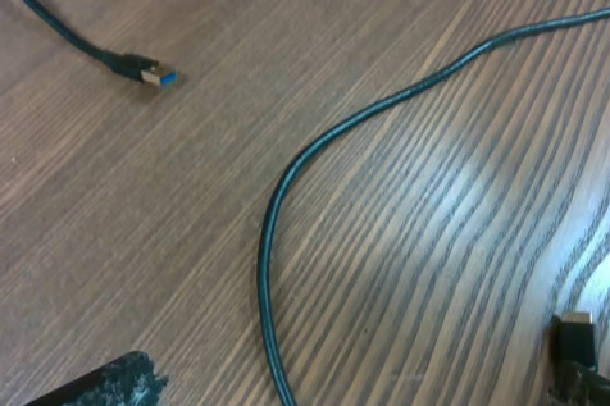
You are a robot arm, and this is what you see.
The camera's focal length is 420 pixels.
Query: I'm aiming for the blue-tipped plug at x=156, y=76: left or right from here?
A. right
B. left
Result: B.
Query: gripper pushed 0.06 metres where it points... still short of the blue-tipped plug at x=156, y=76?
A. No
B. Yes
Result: B.
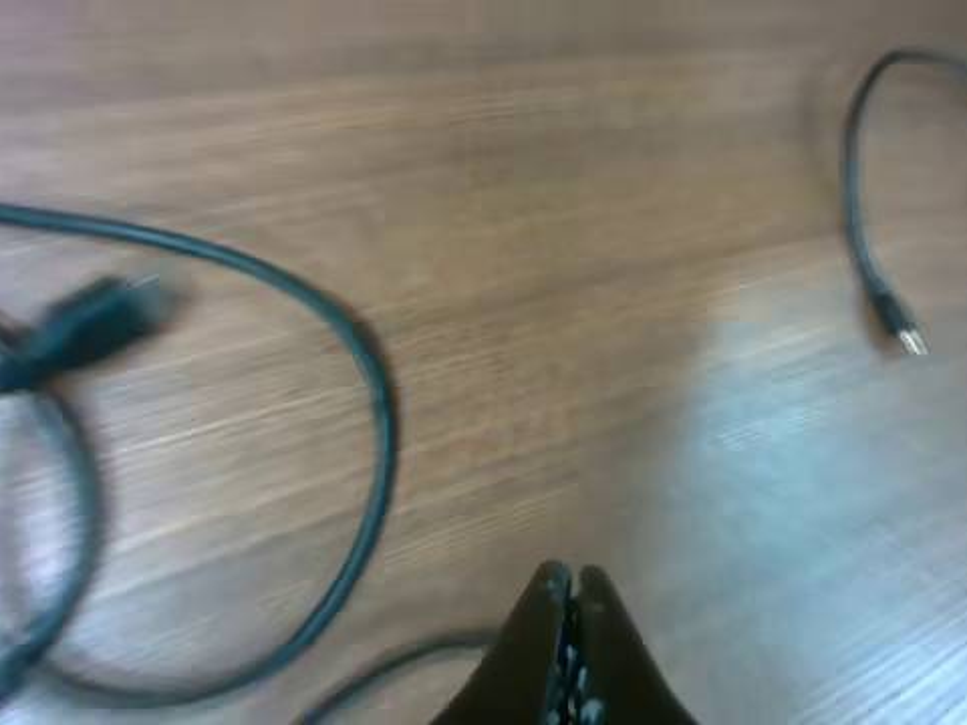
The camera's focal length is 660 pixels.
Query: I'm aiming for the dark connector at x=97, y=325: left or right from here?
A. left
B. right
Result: A.
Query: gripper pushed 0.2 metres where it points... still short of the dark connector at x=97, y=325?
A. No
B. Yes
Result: A.
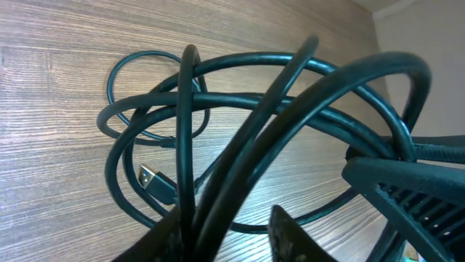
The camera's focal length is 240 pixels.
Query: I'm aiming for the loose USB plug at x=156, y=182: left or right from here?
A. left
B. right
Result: A.
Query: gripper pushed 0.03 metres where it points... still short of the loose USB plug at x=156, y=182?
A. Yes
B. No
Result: A.
